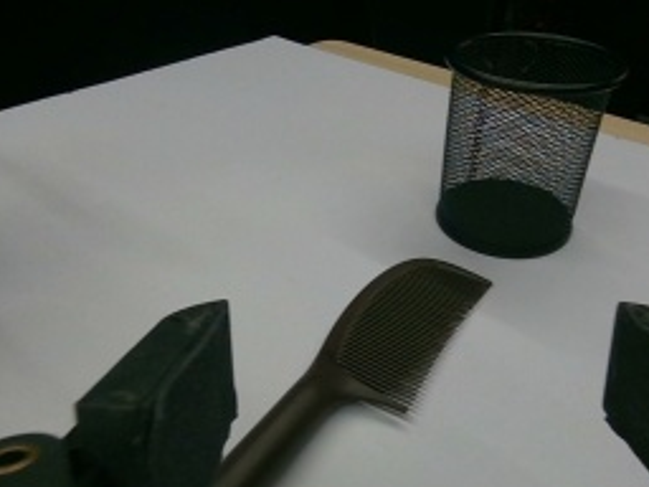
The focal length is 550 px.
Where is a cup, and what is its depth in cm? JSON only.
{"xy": [528, 166], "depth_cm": 27.8}
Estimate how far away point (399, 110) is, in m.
0.471
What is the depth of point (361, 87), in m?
0.510
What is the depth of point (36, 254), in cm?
30.5
